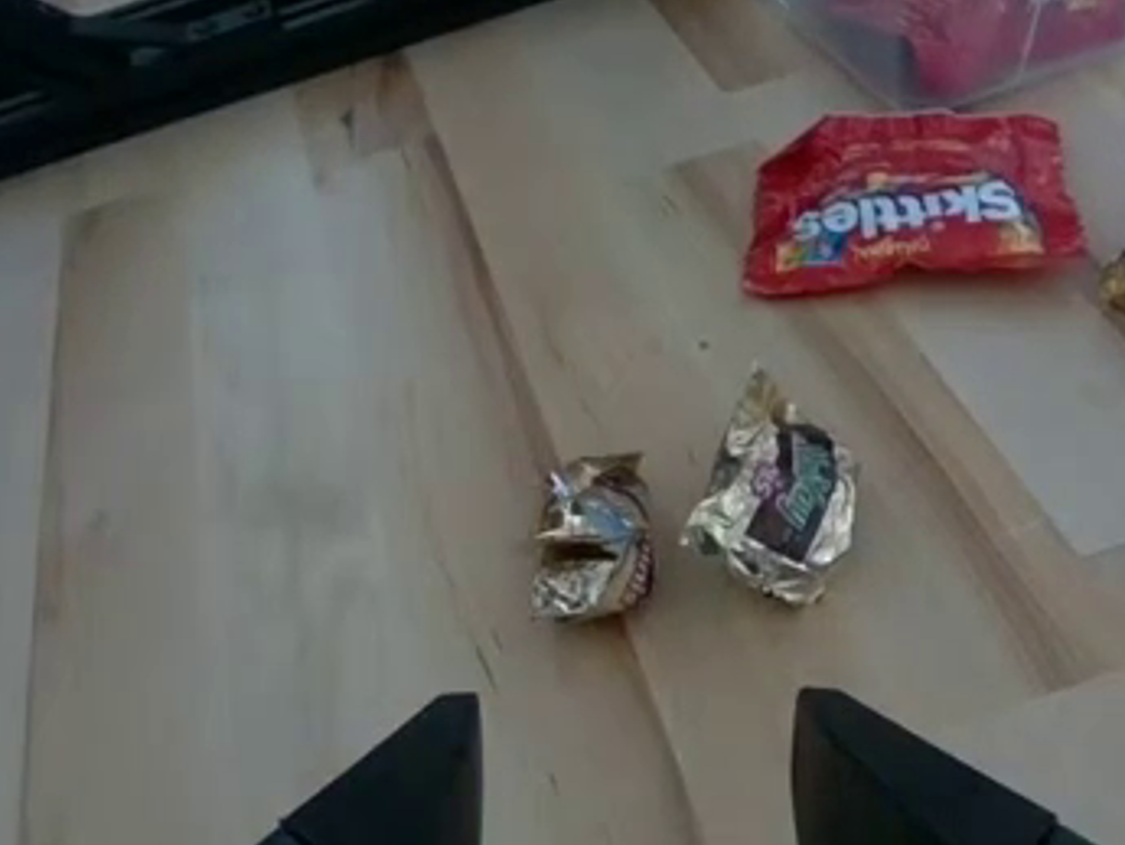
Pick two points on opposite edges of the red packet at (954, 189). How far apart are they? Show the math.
Real size ≈ 8.1 cm
Opposite edges: (753, 212), (1064, 178)
Apparent size = √((1064 - 753)² + (212 - 178)²) = 313 px
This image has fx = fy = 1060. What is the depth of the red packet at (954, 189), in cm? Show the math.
Depth = focal length · real size / apparent size = 1060 · 8.1 / 313 = 27.4 cm
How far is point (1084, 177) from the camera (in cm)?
28.7
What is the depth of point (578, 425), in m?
0.27
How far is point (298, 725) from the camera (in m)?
0.23
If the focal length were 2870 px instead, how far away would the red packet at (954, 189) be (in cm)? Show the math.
Depth = focal length · real size / apparent size = 2870 · 8.1 / 313 = 74.3 cm
